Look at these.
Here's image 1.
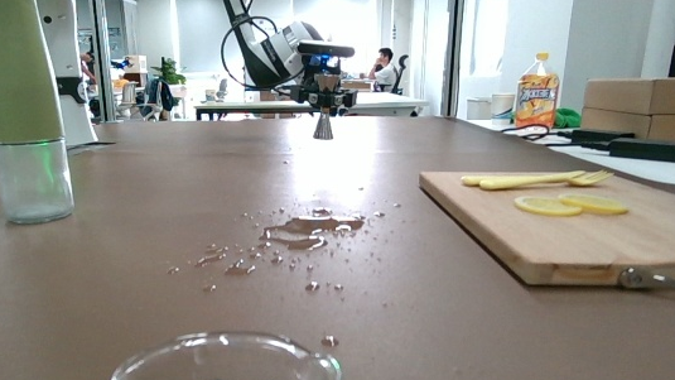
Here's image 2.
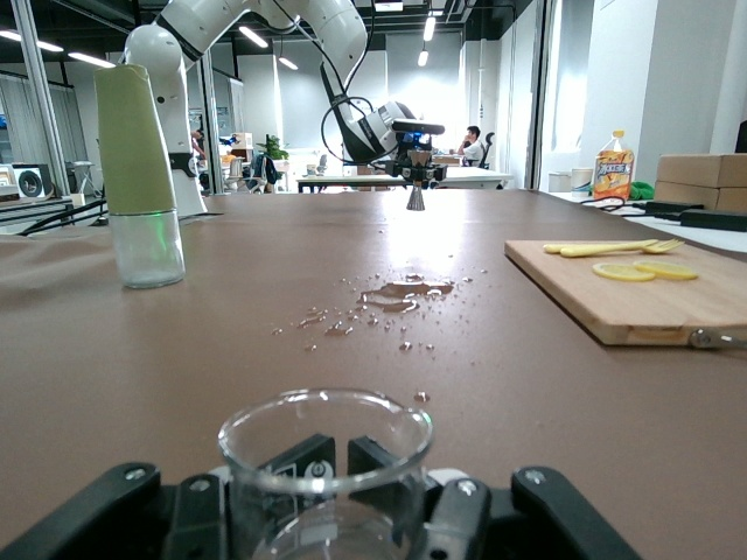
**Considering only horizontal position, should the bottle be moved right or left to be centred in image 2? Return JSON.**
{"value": "left"}

